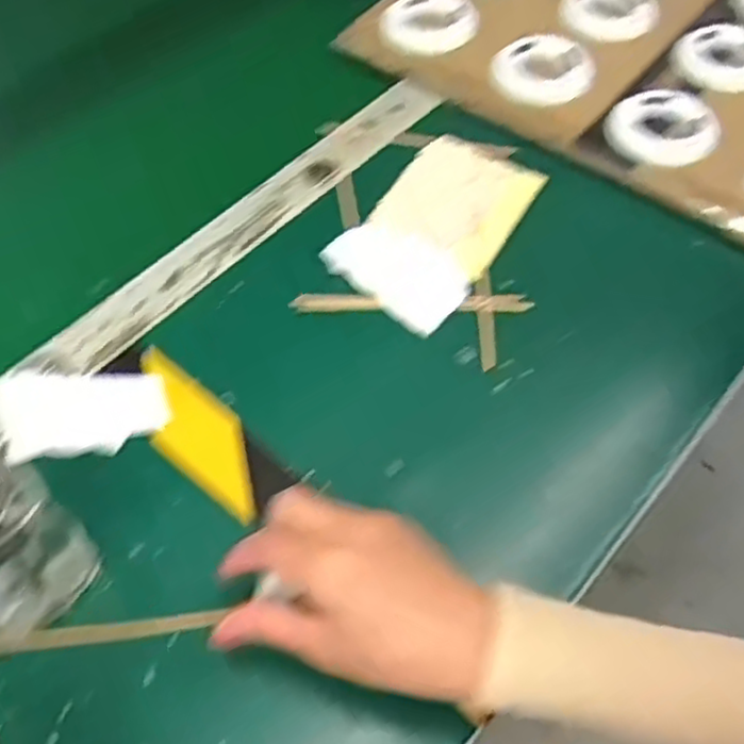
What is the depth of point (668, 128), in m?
0.562
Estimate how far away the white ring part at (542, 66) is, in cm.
61.5
